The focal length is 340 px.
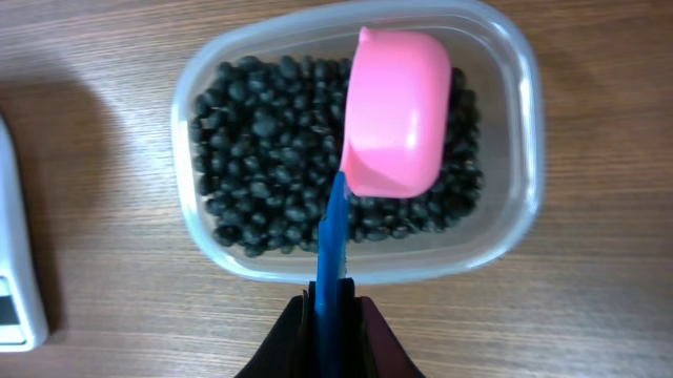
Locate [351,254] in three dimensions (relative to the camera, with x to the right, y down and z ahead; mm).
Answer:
(9, 31, 162)

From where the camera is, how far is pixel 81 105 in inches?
9.75

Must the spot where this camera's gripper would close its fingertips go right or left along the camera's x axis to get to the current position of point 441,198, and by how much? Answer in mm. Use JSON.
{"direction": "right", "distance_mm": 56}

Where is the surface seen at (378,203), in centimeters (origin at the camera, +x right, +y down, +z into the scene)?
(2.3, 0.8, 17.4)

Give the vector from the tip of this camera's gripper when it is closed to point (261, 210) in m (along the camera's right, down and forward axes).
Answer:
(-0.034, -0.024, 0.066)

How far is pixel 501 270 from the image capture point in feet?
0.693

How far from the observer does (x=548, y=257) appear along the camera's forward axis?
0.677 feet

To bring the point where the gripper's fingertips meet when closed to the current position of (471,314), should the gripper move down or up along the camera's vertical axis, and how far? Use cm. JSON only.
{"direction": "down", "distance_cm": 4.6}

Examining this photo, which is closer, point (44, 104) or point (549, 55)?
point (549, 55)

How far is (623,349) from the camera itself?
0.670 feet

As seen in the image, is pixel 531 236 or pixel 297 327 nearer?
pixel 297 327

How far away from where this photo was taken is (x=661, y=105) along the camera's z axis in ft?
0.626

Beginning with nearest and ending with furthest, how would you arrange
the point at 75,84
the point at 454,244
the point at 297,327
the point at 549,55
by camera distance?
the point at 297,327
the point at 454,244
the point at 549,55
the point at 75,84

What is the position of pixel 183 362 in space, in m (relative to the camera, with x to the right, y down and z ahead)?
(-0.111, 0.130, 0.252)

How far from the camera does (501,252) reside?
0.144 meters

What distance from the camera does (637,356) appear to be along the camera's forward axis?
20.3cm

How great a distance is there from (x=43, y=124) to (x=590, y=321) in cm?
39.9

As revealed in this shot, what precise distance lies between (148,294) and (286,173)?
16.9cm

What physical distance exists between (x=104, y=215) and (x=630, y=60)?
0.356 meters

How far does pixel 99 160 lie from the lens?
249 millimetres

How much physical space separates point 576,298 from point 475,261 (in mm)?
112

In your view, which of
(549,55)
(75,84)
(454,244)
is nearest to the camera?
(454,244)

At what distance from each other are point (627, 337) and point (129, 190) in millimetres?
340

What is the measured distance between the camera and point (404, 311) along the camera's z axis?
22.3 centimetres

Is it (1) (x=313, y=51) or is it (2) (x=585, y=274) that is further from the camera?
(2) (x=585, y=274)

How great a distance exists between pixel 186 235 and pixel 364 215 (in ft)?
0.461

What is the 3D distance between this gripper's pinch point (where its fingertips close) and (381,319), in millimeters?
21
